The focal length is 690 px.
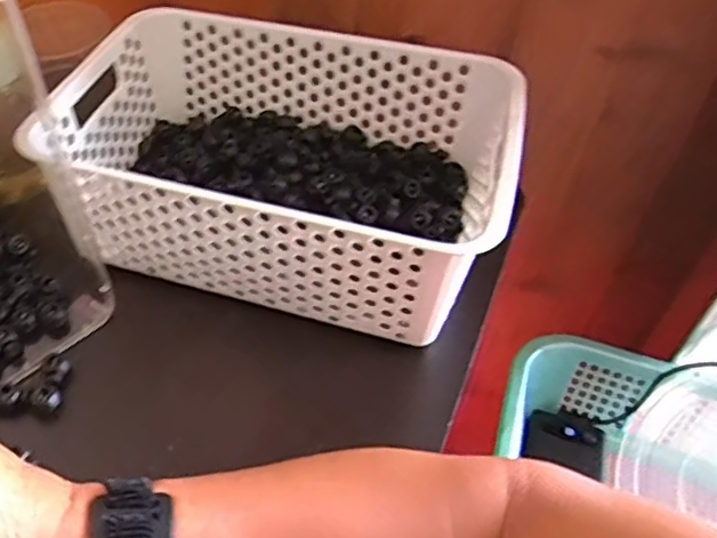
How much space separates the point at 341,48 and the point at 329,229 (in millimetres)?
207

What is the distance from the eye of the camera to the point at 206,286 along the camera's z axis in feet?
1.564

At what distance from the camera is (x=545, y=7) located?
0.608 m

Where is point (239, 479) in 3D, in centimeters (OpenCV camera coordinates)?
(-5.8, 10.0, 33.2)

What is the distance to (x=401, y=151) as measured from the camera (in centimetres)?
56.6

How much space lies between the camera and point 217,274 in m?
0.462

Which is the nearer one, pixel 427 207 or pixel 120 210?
pixel 120 210

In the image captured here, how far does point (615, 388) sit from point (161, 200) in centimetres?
52.3

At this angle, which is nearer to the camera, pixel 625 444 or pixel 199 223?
pixel 199 223

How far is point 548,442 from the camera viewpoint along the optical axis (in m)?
0.740

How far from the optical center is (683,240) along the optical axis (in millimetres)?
834

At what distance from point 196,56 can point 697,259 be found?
611 mm

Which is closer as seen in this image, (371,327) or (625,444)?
(371,327)

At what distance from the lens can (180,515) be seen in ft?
0.990

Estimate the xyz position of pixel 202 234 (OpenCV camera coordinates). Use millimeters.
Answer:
(-99, -22, 427)

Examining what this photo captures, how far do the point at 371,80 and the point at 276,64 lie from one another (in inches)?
3.13

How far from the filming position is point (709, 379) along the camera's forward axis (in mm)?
702

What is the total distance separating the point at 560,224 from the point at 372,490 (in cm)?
58.2

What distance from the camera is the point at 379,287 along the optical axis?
16.79 inches

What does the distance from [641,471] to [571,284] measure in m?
0.243

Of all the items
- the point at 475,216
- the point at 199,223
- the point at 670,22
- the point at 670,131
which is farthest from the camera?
the point at 670,131

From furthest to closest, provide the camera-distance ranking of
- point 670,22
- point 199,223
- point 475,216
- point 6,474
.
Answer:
point 670,22 → point 475,216 → point 199,223 → point 6,474

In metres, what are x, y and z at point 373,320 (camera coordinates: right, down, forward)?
(0.008, 0.033, 0.456)
